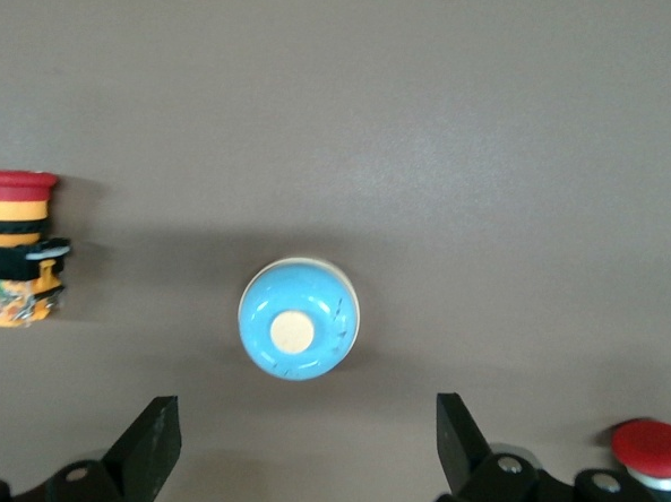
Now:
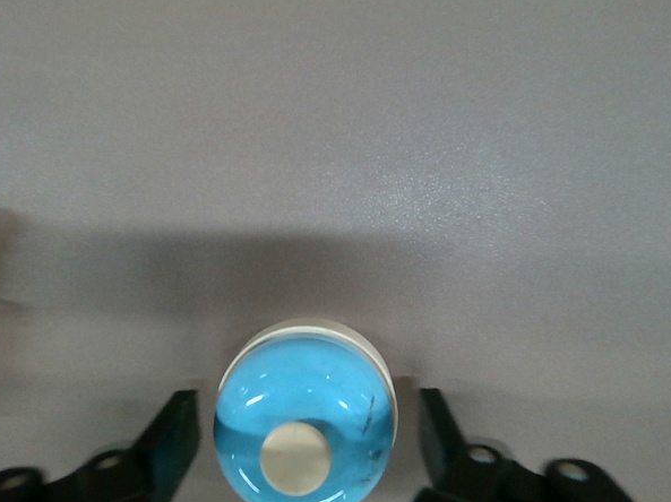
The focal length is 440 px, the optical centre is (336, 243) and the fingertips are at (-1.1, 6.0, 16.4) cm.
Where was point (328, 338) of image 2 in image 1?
[313, 264]
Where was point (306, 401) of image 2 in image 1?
[298, 299]
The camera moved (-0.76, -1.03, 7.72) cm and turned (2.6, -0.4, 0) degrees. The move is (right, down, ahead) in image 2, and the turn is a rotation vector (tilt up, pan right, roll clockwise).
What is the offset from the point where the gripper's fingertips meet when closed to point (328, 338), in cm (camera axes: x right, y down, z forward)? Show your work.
Match in image 1: (313, 264)
Lens distortion: small
Without the rotation = (313, 264) rotated by (-2.6, 0.4, 0) degrees = (316, 284)
Parallax in y = 284 - 338 = -54 px
Pixels from centre = 284 - 243 = 41 px
Depth = (focal length * move down - pixels from centre * move ahead) / parallax = (440 * (-1.03) - 41 * 7.72) / (-54) = (-453.2 - 316.52) / (-54) = -769.72 / (-54) = 14.3 cm
Right of the camera = (x - centre x) * depth / focal length = (328 - 336) * 14.3 / 440 = -0.3 cm
Down from the camera = (y - centre y) * depth / focal length = (338 - 243) * 14.3 / 440 = 3.1 cm
From the fingertips = (right, down, depth) - fingertips = (-0.3, 3.1, 14.3) - (-1.1, 6.0, 16.4) = (0.8, -2.9, -2.1) cm
Is that point where the fingertips would close? no
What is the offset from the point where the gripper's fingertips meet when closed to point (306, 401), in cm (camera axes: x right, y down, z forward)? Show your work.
Match in image 1: (298, 299)
Lens distortion: small
Without the rotation = (298, 299) rotated by (-2.6, 0.4, 0) degrees = (301, 319)
Parallax in y = 319 - 401 = -82 px
Pixels from centre = 319 - 243 = 76 px
Depth = (focal length * move down - pixels from centre * move ahead) / parallax = (440 * (-1.03) - 76 * 7.72) / (-82) = (-453.2 - 586.72) / (-82) = -1039.92 / (-82) = 12.7 cm
Right of the camera = (x - centre x) * depth / focal length = (306 - 336) * 12.7 / 440 = -0.9 cm
Down from the camera = (y - centre y) * depth / focal length = (401 - 243) * 12.7 / 440 = 4.6 cm
From the fingertips = (right, down, depth) - fingertips = (-0.9, 4.6, 12.7) - (-1.1, 6.0, 16.4) = (0.2, -1.4, -3.7) cm
Is that point where the fingertips would close? maybe
